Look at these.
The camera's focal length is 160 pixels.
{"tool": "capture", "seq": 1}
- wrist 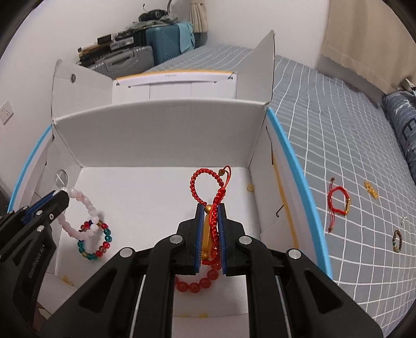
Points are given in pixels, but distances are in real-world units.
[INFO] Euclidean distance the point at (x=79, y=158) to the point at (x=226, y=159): 27.3 cm
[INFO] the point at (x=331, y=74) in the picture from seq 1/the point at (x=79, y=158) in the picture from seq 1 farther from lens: the point at (x=331, y=74) in the picture from seq 1
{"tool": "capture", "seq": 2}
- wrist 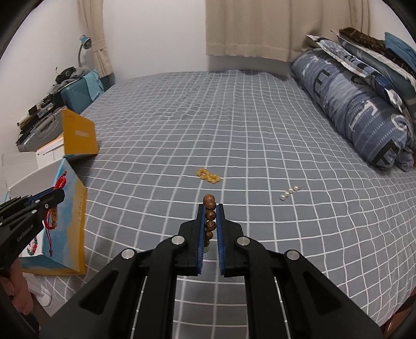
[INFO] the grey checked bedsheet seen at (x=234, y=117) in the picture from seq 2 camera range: 59.5 cm
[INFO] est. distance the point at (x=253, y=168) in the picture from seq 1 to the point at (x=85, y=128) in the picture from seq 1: 26.6 cm
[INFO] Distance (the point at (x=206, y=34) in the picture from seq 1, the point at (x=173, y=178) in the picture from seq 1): 125.7 cm
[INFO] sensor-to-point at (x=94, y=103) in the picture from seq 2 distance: 84.2 cm
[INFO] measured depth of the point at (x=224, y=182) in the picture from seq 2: 34.7 cm
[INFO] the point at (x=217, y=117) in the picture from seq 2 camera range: 59.3 cm
